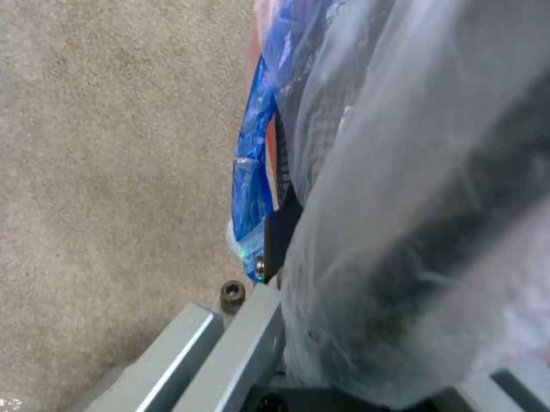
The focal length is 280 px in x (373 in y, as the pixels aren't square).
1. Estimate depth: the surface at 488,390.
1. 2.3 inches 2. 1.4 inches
1.
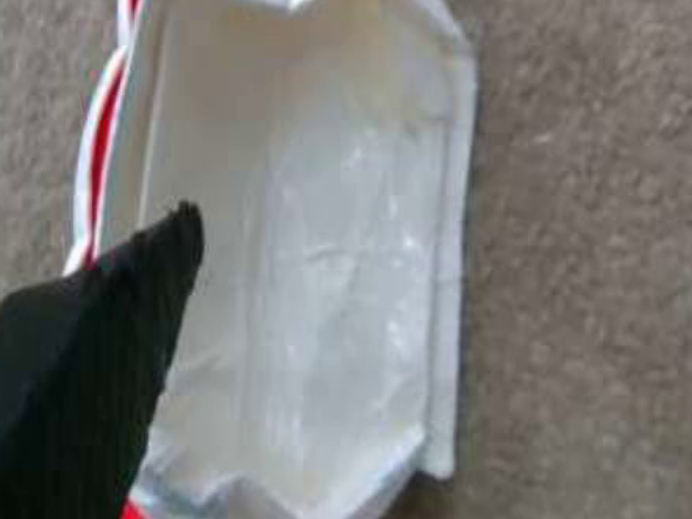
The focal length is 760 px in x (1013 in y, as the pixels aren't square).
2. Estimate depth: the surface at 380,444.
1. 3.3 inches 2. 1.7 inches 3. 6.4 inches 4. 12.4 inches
3.
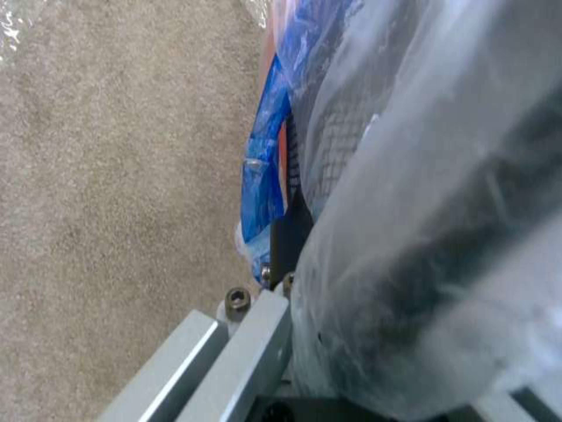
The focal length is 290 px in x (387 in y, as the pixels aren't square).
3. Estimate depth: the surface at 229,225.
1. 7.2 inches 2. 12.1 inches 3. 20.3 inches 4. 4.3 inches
2.
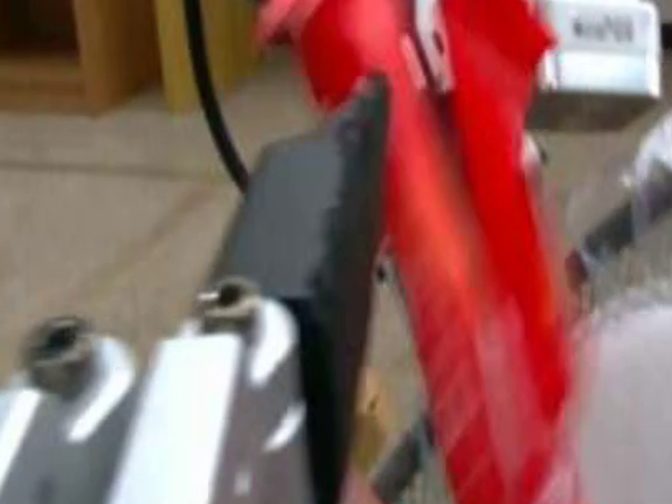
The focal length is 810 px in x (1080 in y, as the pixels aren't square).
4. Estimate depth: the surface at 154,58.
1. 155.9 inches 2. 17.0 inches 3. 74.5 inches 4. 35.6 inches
3.
